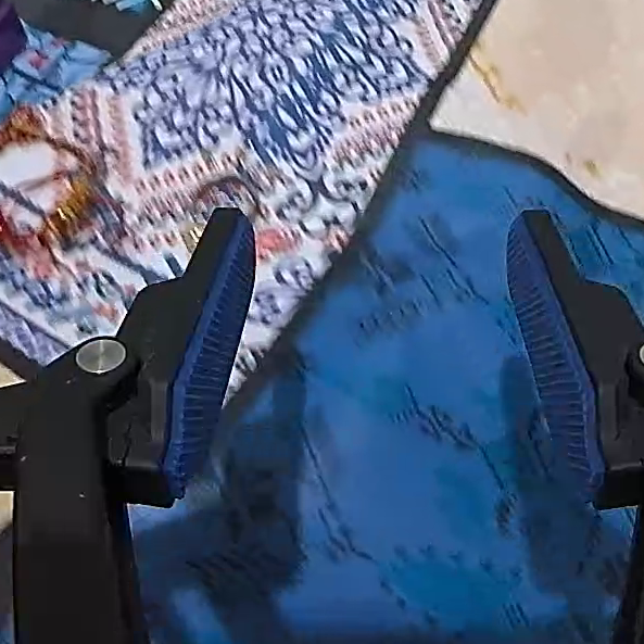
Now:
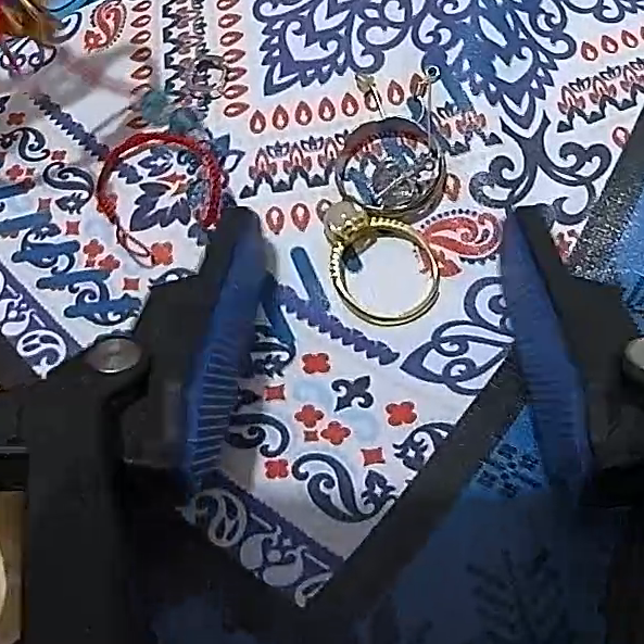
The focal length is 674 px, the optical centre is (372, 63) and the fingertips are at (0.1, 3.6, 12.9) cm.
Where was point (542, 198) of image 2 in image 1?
[322, 212]
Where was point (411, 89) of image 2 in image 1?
[236, 157]
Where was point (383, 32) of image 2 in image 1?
[218, 123]
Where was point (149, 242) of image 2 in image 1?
[76, 264]
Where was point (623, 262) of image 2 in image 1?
[378, 244]
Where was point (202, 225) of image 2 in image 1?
[113, 250]
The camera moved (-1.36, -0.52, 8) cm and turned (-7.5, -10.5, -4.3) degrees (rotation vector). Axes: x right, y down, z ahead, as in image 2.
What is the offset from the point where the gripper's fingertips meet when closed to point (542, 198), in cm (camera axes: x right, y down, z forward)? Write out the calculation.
Same point in image 1: (322, 212)
Lens distortion: too large to triangulate
Estimated depth ≈ 12.4 cm
Right of the camera ≈ 3.3 cm
Down from the camera ≈ 2.6 cm
Offset = (right, down, depth) − fingertips = (3.3, 2.6, 12.4) − (0.1, 3.6, 12.9) = (3.2, -1.0, -0.5) cm
If I closed now, would that point be between the fingertips? maybe
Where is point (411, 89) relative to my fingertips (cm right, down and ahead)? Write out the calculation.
Same point in image 1: (236, 157)
Lens distortion: too large to triangulate
Estimated depth ≈ 14.3 cm
Right of the camera = (x − centre x) × depth ÷ focal length = (411 − 372) × 14.3 ÷ 674 = 0.8 cm
Down from the camera = (y − centre y) × depth ÷ focal length = (89 − 63) × 14.3 ÷ 674 = 0.6 cm
Offset = (right, down, depth) − fingertips = (0.8, 0.6, 14.3) − (0.1, 3.6, 12.9) = (0.7, -3.0, 1.4) cm
If I closed now, would that point be between the fingertips? no
